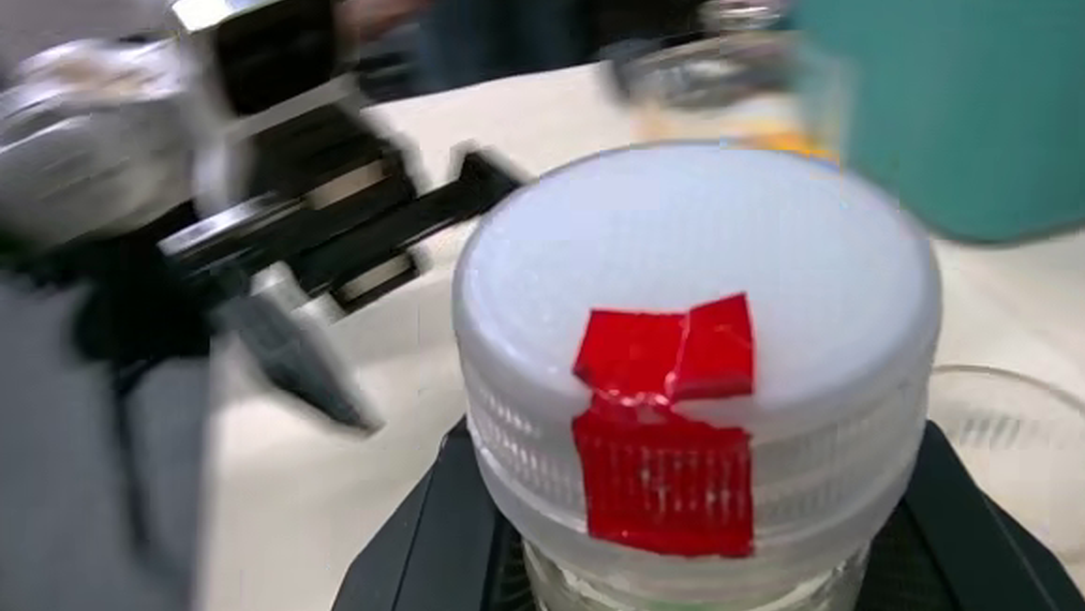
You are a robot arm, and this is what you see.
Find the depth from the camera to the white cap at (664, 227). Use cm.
Maybe 6.3 centimeters.

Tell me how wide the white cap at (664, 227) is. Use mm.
Something like 36 millimeters.

